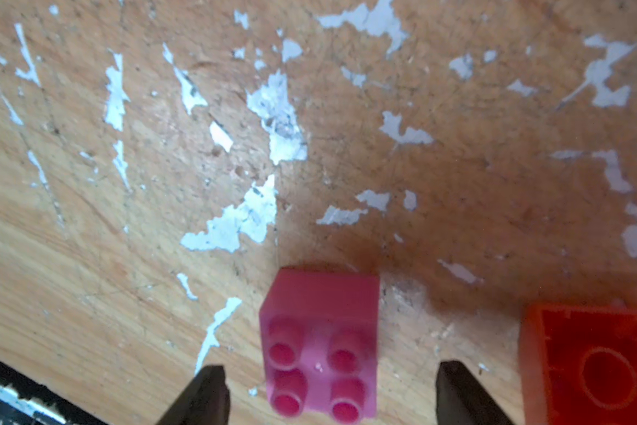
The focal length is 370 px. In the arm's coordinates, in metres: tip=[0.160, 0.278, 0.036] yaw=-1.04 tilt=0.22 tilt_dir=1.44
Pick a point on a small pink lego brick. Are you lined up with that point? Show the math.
Small pink lego brick: at (318, 315)
Spot straight below the gripper: (334, 379)
Error right in the image: about -0.005 m
Error up in the image: about 0.016 m
Image right, in the arm's axes = (cos(yaw), sin(yaw)) = (cos(-1.04), sin(-1.04)) = (0.506, -0.862)
Image up, in the arm's axes = (-sin(yaw), cos(yaw)) = (0.862, 0.506)
Move = error right * image right + error up * image up = -0.005 * (0.506, -0.862) + 0.016 * (0.862, 0.506) = (0.011, 0.012) m
Goal = tip + move = (0.160, 0.278) + (0.011, 0.012) = (0.171, 0.290) m
Length of the move = sqrt(0.011^2 + 0.012^2) = 0.016 m
Lined up (within 0.02 m)? 0.016 < 0.02, so yes
